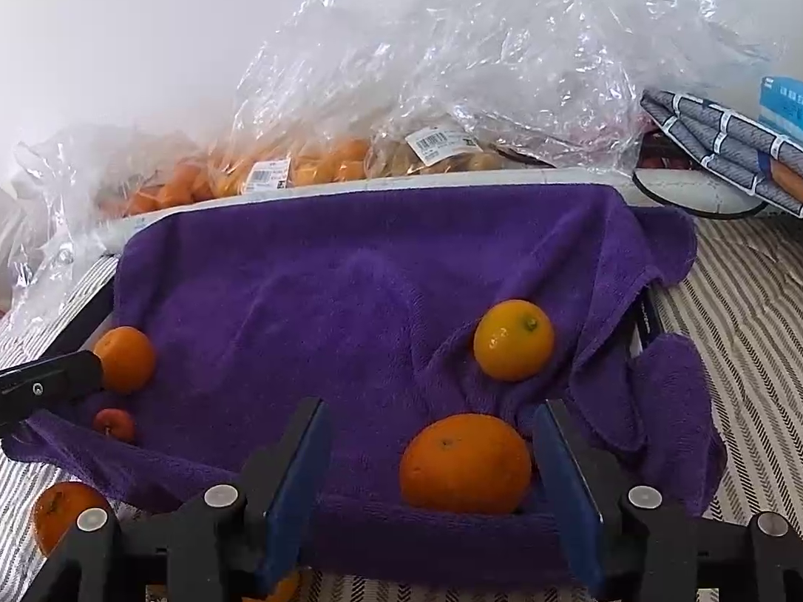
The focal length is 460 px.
[request] Which way, right or left, should the view swing so the shot moves off the smaller orange at <126, 354> and onto the large orange at <516, 334>?
1) left
2) right
[reply] 2
[request] Which would survive longer if the image were gradually cropped from the right: the smaller orange at <126, 354> or the large orange at <516, 334>?
1) the large orange
2) the smaller orange
[reply] 2
